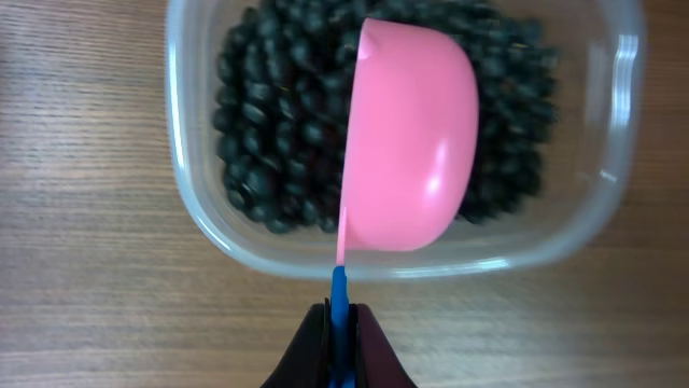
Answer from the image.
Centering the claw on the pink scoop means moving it 0.6 inches right and 1.9 inches up.
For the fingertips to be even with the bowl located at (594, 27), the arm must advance 5.9 inches.
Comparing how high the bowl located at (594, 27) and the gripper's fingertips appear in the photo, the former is higher.
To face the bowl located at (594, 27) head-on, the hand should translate 5.7 inches right and 3.0 inches up.
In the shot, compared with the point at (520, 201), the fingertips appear lower.
